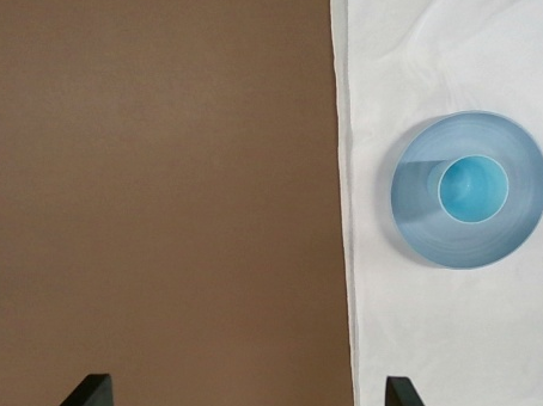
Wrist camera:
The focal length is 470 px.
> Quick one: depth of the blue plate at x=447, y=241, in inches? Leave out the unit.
23.8
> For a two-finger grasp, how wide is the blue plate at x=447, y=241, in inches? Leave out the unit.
7.9
